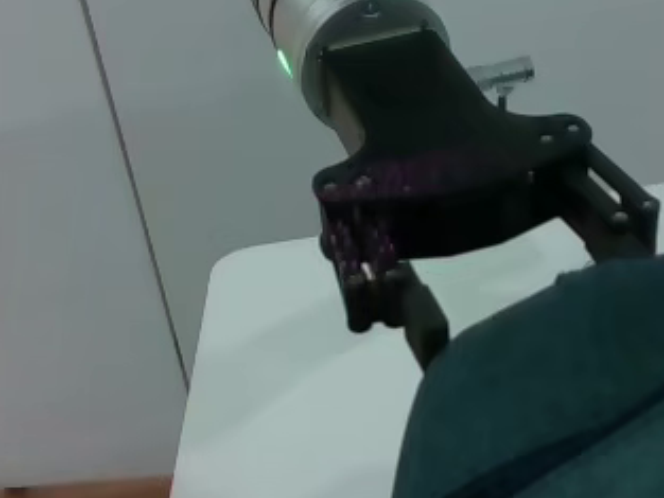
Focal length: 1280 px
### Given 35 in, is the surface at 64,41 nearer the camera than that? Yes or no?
No

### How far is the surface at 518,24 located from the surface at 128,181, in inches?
The distance is about 19.5 in.

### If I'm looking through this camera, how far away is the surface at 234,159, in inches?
Close to 58.1 in.

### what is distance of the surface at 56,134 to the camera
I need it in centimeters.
I'd estimate 150.6 cm.

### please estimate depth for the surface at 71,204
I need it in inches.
61.0 in or so.

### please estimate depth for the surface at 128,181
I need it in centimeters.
Close to 151.6 cm.

